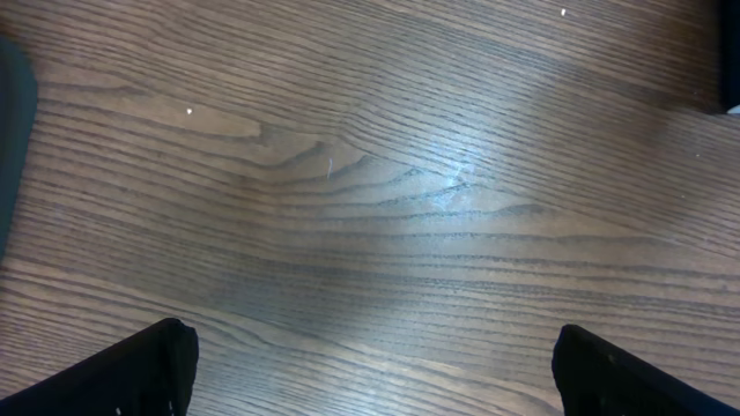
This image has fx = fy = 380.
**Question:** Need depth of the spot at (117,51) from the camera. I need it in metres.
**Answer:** Approximately 0.225 metres.

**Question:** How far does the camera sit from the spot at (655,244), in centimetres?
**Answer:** Approximately 24.8 centimetres.

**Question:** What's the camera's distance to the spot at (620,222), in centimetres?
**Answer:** Approximately 24.6 centimetres.

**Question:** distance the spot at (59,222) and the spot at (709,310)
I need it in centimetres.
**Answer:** Approximately 42.9 centimetres.

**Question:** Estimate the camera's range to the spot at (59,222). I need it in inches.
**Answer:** Approximately 9.1 inches.

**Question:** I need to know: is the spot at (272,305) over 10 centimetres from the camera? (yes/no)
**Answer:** Yes.

